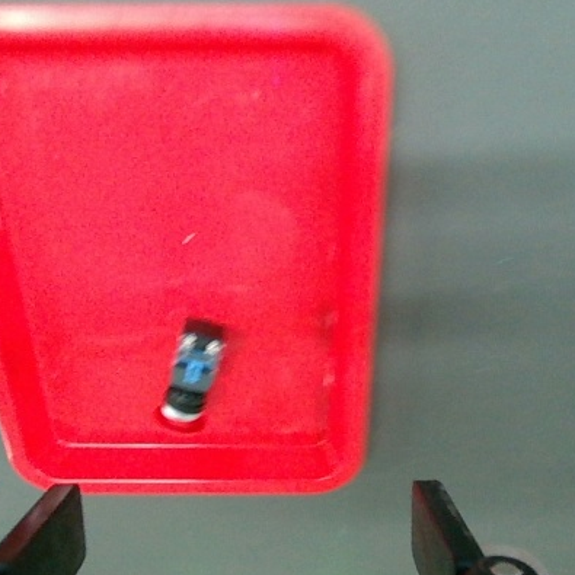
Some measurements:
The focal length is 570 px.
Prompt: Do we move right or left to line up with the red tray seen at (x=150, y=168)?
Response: Relative to the end effector, the red tray falls on the left.

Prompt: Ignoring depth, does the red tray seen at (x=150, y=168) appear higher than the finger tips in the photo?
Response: Yes.

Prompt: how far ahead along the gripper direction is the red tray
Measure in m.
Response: For the fingertips to be even with the red tray, the arm must advance 0.203 metres.

